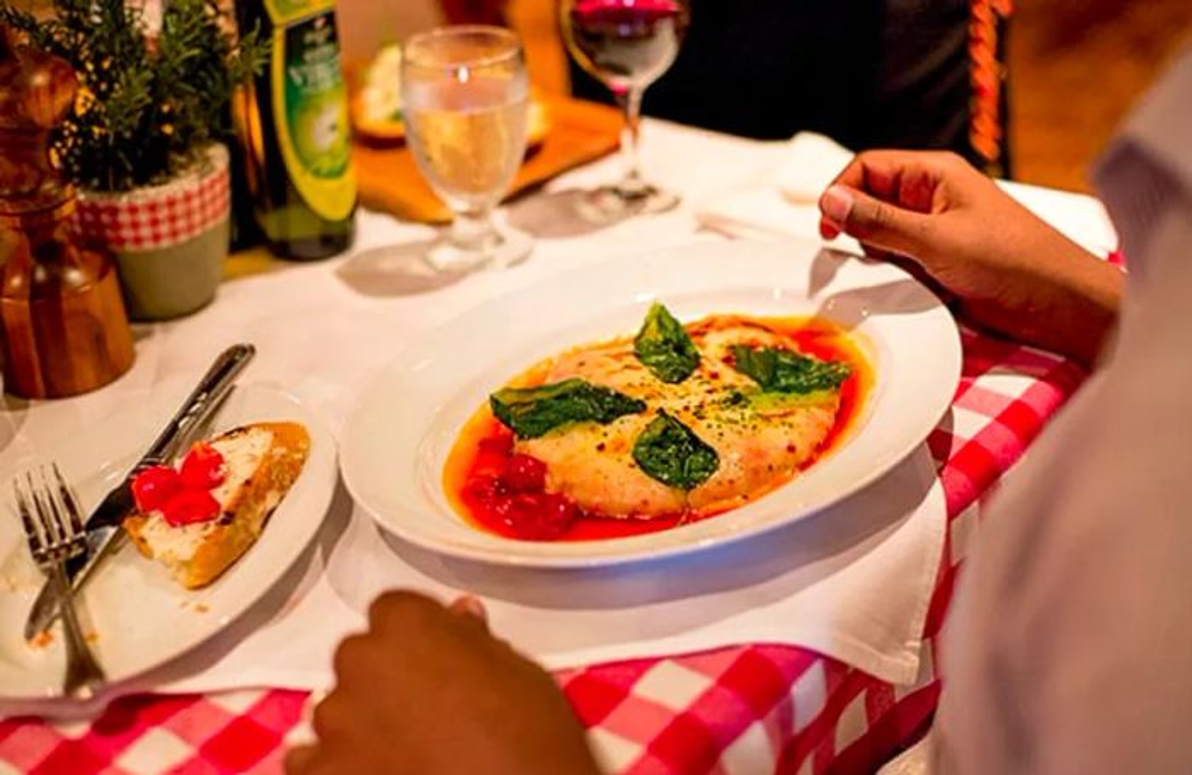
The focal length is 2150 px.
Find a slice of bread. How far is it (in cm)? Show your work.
Pixel: (237, 499)
Endpoints: (167, 566), (302, 426)
Size in pixels = √((302 − 167)² + (566 − 426)²) = 194 px
Physical size ≈ 8.9 cm
Distance from the camera = focal length × physical size ÷ size in pixels = 2150 × 8.9 ÷ 194 = 98.6 cm
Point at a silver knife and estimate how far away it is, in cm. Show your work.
Pixel: (121, 494)
Endpoints: (26, 637), (247, 344)
Size in pixels = √((247 − 26)² + (637 − 344)²) = 367 px
Physical size ≈ 18.0 cm
Distance from the camera = focal length × physical size ÷ size in pixels = 2150 × 18.0 ÷ 367 = 105.4 cm
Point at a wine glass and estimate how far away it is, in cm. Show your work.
Pixel: (469, 135)
Endpoints: (458, 26), (479, 266)
Size in pixels = √((479 − 458)² + (266 − 26)²) = 241 px
Physical size ≈ 14.4 cm
Distance from the camera = focal length × physical size ÷ size in pixels = 2150 × 14.4 ÷ 241 = 128.5 cm
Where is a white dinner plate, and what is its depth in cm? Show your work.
Pixel: (617, 309)
Endpoints: (341, 447), (954, 329)
Size in pixels = √((954 − 341)² + (447 − 329)²) = 624 px
Physical size ≈ 32.1 cm
Distance from the camera = focal length × physical size ÷ size in pixels = 2150 × 32.1 ÷ 624 = 110.6 cm
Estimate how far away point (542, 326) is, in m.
1.168
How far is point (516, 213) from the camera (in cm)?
138.8
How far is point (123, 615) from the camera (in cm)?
94.9
